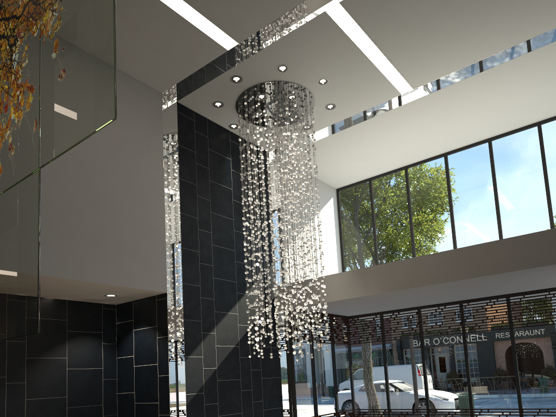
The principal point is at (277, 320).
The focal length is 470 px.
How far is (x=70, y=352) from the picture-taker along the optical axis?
273 inches

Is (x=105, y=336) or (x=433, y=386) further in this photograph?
(x=433, y=386)

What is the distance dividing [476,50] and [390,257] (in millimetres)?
4488

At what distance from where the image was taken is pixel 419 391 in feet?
32.2

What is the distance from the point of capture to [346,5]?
5.72 metres

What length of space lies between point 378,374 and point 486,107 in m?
5.58

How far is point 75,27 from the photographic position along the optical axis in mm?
1506

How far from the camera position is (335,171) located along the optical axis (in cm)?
1039

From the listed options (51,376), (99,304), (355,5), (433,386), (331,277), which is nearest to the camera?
(355,5)

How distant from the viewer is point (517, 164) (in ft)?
29.3

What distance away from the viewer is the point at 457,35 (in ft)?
20.8

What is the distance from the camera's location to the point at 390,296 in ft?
27.3

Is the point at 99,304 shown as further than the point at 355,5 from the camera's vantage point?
Yes

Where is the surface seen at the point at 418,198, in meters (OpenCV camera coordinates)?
(3.03, -2.63, 10.09)

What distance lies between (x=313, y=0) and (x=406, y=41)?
1.55 m

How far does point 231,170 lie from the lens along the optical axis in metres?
8.35

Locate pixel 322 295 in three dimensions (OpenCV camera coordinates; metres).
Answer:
(0.82, -0.48, 8.69)

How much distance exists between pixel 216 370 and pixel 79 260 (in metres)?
2.71

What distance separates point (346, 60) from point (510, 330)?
219 inches

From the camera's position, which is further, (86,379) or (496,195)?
(496,195)

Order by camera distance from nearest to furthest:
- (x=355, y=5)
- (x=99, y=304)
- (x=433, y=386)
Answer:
(x=355, y=5)
(x=99, y=304)
(x=433, y=386)

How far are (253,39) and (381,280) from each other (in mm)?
4084

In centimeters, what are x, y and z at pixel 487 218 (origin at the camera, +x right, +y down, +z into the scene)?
(411, -202, 919)
